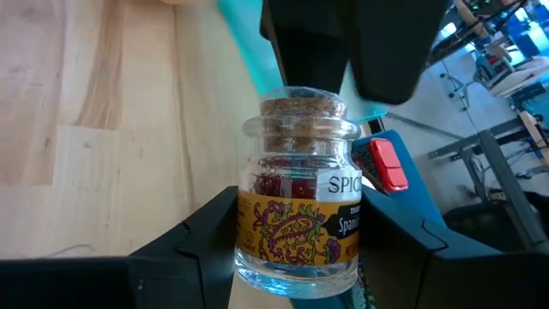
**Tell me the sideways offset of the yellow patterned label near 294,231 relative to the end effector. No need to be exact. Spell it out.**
Left by five millimetres.

